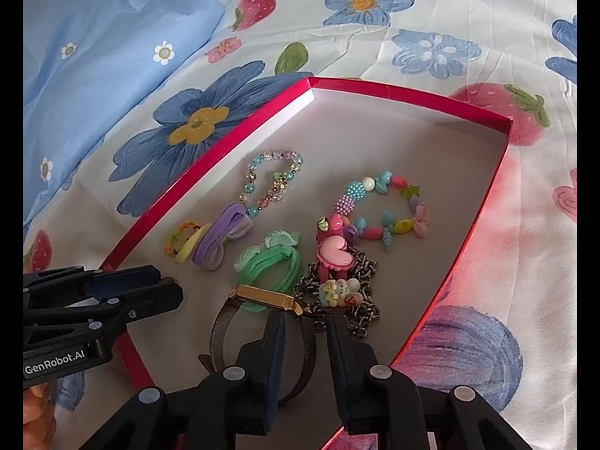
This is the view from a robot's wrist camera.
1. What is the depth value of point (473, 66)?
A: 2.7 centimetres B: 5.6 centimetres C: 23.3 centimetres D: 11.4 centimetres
C: 23.3 centimetres
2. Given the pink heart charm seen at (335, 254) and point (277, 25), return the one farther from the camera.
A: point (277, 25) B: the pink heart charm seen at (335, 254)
A: point (277, 25)
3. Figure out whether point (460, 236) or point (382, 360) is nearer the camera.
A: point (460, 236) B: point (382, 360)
B: point (382, 360)
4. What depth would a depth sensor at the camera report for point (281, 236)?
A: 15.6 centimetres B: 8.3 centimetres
A: 15.6 centimetres
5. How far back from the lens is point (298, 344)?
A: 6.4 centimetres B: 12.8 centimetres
B: 12.8 centimetres
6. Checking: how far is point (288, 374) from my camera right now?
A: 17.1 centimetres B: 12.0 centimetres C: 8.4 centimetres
B: 12.0 centimetres
